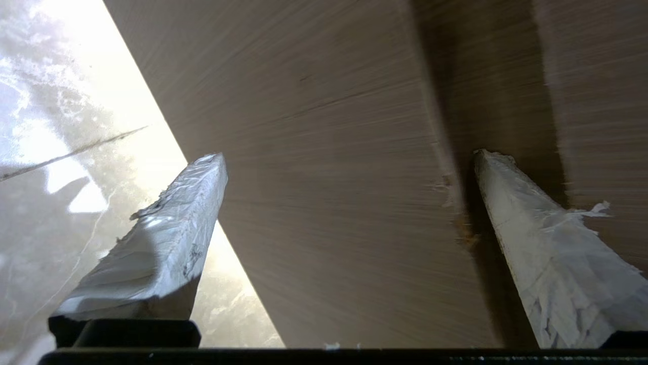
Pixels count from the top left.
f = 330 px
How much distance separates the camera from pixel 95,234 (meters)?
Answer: 0.344 m.
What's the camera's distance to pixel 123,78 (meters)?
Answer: 0.365 m.
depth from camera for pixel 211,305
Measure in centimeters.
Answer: 41.7 cm.
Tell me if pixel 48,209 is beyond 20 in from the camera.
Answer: No.
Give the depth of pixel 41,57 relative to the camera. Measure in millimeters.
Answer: 325 mm.
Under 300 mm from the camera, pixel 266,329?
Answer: No.
